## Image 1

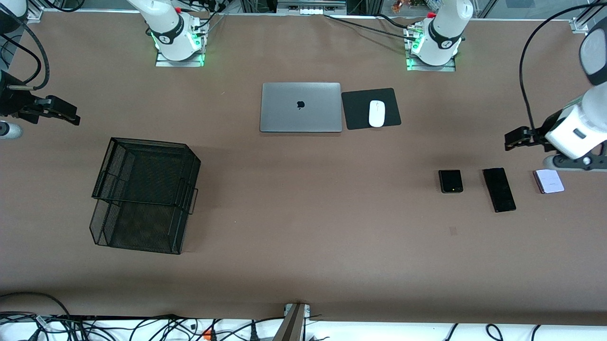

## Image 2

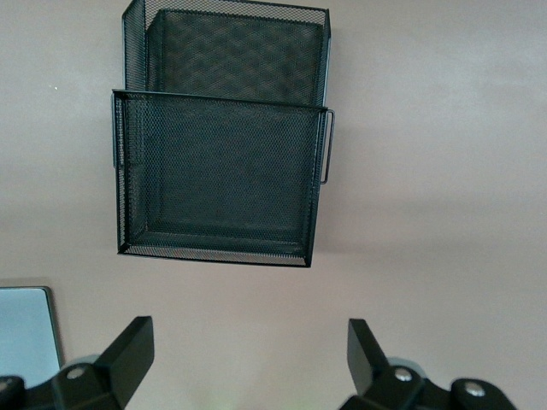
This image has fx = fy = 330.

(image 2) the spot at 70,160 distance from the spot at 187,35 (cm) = 27.5
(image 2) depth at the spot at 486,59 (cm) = 50.5
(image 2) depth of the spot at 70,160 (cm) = 53.4
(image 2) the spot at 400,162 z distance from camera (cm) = 53.7
